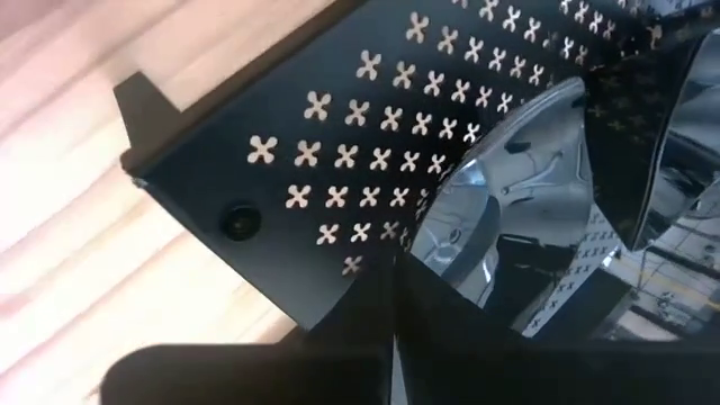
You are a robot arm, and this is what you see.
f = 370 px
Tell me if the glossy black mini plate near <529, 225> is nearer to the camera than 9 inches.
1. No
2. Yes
2
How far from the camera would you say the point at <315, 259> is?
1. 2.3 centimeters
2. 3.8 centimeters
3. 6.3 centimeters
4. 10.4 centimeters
4
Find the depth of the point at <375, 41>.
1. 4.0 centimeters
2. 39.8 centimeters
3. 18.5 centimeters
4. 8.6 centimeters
4
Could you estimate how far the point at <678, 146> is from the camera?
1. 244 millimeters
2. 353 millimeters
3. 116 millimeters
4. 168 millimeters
4
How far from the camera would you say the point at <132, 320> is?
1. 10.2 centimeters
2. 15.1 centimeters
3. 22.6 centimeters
3
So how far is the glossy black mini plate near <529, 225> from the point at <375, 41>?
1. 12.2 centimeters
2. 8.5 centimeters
2
